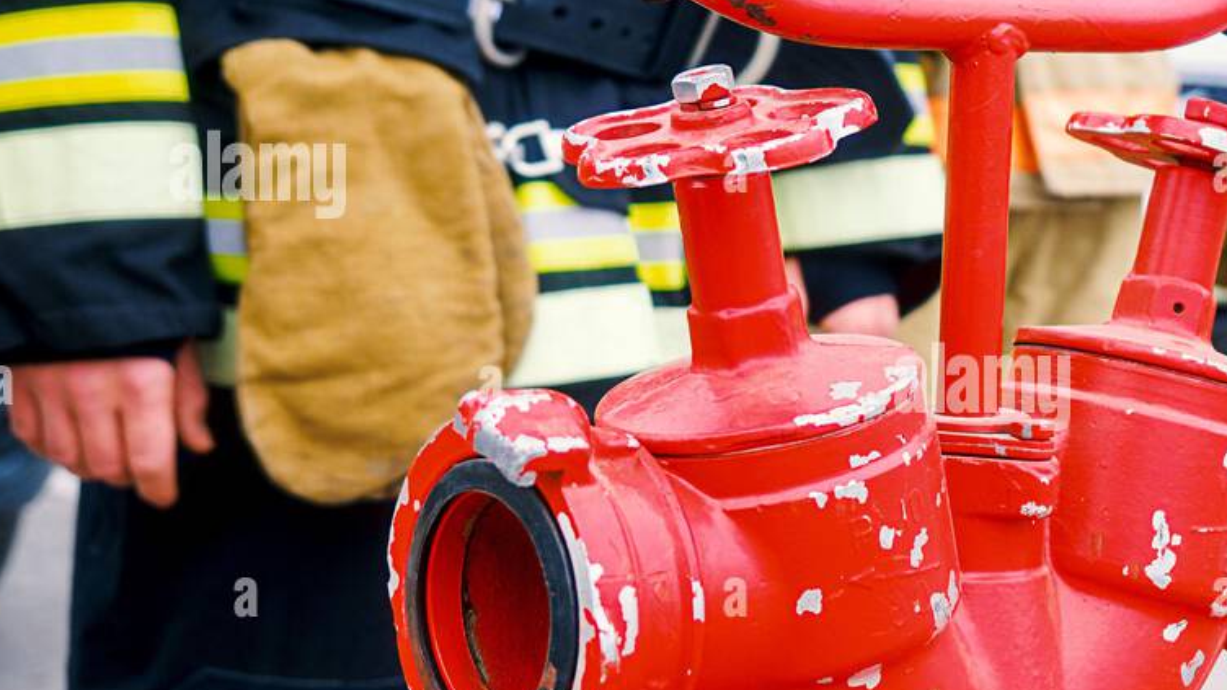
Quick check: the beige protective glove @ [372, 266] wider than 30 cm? no
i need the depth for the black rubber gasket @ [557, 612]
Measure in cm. 126.4
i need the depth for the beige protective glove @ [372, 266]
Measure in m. 1.840
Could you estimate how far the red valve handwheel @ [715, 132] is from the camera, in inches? 51.6
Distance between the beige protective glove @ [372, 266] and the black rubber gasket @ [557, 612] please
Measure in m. 0.619
